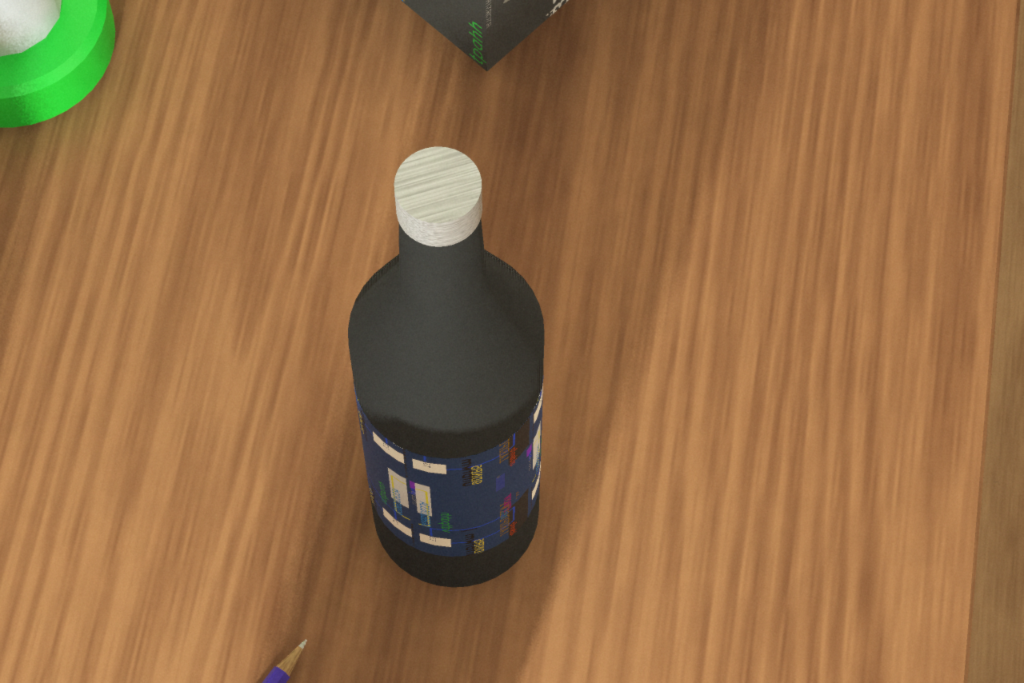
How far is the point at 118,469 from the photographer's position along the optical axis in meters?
1.075

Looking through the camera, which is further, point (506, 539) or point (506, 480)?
point (506, 539)

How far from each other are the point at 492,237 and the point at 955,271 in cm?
22.4

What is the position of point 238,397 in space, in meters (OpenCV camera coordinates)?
(-0.128, 0.026, 1.091)

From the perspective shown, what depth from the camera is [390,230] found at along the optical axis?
1.129 m

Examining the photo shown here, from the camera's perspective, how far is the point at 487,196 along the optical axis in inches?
44.79

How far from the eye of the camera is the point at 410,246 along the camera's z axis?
81.4 centimetres

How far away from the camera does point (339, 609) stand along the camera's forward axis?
41.18 inches

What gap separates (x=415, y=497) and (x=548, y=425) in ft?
0.461

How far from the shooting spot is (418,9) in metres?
1.178

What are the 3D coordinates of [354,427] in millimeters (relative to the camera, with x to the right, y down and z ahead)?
(-73, 40, 1084)

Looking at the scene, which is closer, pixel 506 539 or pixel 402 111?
pixel 506 539

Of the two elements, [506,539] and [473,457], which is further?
[506,539]

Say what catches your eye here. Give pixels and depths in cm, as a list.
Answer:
- bottle (449, 385): 87.1 cm

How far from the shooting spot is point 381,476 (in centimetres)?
96.6

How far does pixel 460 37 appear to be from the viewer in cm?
116.3

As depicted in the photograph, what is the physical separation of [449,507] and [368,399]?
8.2cm

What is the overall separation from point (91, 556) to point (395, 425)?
0.224 meters
